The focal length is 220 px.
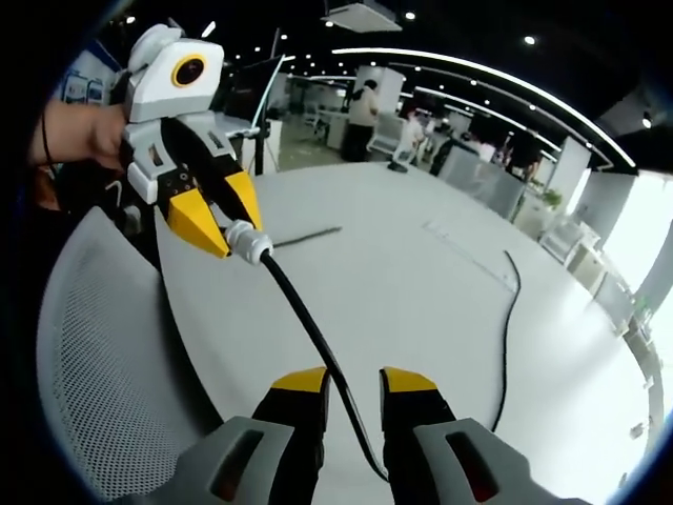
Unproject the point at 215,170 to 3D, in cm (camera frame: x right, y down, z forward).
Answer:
(-9.2, -6.4, 12.6)

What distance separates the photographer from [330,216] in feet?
1.641

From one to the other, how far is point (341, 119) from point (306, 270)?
413.5cm

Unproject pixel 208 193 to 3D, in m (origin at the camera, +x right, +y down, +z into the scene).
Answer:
(-0.101, -0.051, 0.135)

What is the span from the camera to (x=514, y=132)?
2.025m

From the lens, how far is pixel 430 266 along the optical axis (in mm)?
431

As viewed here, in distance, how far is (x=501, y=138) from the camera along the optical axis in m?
2.192

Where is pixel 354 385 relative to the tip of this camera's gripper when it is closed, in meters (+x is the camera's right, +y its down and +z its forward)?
(0.005, 0.079, 0.101)

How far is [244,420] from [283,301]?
0.817 ft

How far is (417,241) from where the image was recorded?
0.496m

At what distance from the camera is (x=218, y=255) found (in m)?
0.114

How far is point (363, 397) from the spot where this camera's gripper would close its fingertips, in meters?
0.129

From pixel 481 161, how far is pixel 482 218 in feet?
1.343

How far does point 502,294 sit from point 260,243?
50.8 cm

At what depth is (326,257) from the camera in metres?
0.388

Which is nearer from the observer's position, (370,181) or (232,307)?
(232,307)

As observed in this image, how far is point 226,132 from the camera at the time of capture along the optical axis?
1.525 feet

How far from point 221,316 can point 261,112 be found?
2.104 ft

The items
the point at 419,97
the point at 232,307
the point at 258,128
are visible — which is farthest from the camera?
the point at 419,97

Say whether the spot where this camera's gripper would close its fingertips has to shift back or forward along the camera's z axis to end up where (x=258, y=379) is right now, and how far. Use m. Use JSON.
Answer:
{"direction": "forward", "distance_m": 0.082}

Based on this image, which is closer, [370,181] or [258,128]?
[258,128]

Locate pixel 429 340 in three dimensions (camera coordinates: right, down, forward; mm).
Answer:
(121, 114, 295)

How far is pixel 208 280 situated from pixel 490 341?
0.469 metres

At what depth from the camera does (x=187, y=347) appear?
0.206 m

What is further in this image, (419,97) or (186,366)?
(419,97)

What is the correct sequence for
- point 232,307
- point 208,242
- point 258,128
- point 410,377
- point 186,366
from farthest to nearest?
point 258,128 > point 232,307 > point 186,366 > point 208,242 > point 410,377

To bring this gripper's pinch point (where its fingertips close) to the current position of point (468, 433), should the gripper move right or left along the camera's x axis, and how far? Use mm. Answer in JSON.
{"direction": "right", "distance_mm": 33}
